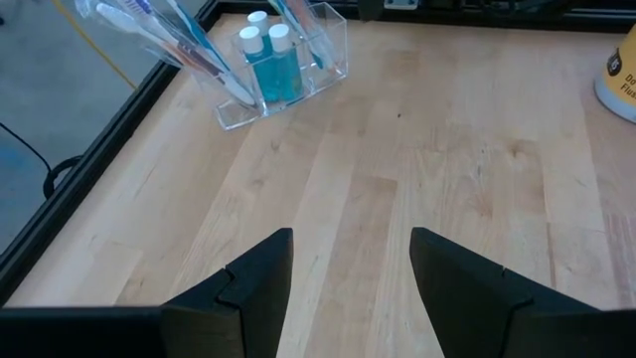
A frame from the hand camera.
To point the jaws dead-on at the yellow label, how much should they move horizontally and vertically in the gripper's own frame? Answer: Right 30.1 centimeters and up 4.7 centimeters
